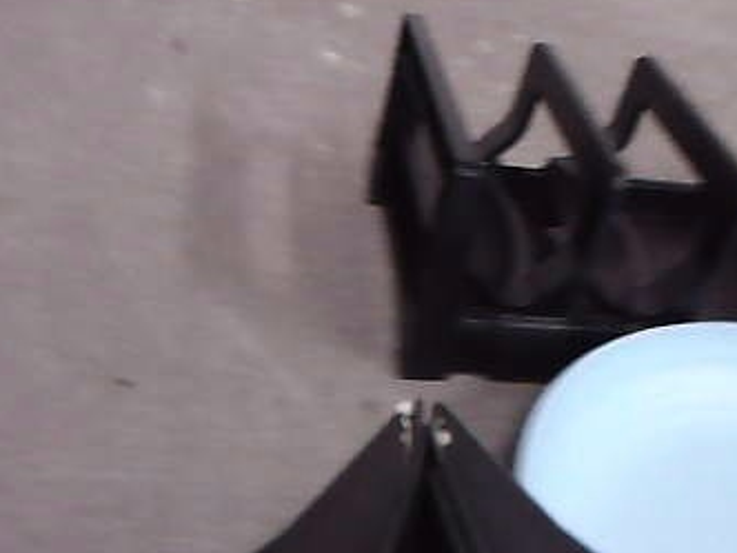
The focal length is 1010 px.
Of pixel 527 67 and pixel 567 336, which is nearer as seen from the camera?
pixel 567 336

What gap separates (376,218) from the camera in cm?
40.4

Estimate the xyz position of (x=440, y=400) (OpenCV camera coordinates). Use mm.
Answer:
(23, 40, 324)

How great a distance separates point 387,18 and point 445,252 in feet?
1.011

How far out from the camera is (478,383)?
0.333 metres

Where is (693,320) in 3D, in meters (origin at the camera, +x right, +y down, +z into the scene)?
(0.113, 0.016, 0.347)

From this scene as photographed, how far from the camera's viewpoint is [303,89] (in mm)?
488

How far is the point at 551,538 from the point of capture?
94 mm

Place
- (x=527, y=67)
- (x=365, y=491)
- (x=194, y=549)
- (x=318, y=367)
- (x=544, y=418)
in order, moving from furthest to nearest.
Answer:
1. (x=527, y=67)
2. (x=318, y=367)
3. (x=544, y=418)
4. (x=194, y=549)
5. (x=365, y=491)

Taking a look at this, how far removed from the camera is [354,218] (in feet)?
1.317

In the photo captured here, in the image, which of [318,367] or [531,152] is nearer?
[318,367]

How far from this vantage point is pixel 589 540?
28.5 centimetres

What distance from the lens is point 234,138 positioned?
43.6 centimetres

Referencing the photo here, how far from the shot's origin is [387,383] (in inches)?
12.84

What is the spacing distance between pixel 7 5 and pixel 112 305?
0.241 metres

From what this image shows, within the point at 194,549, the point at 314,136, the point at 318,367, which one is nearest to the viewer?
the point at 194,549

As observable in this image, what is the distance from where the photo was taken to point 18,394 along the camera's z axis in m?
0.295

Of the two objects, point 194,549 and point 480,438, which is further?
point 480,438

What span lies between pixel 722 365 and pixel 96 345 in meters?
0.205

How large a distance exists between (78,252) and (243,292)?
0.190 ft

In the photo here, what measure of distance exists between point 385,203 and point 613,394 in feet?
0.433

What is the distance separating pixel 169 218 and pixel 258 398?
0.099 meters

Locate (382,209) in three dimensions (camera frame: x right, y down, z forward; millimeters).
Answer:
(6, -27, 408)
